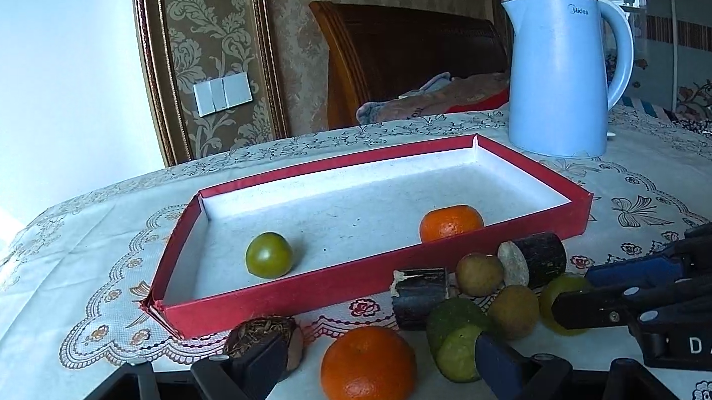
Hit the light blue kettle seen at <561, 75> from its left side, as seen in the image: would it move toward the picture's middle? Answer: no
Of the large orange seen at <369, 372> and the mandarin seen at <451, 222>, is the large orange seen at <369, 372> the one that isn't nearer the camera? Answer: no
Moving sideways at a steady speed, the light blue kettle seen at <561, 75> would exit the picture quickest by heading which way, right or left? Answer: right
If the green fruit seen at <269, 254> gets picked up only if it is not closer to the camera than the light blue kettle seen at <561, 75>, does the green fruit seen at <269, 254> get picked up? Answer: no
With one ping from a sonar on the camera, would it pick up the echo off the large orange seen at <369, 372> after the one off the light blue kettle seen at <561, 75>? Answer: no
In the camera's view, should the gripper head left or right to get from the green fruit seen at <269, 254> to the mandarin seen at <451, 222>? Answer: right
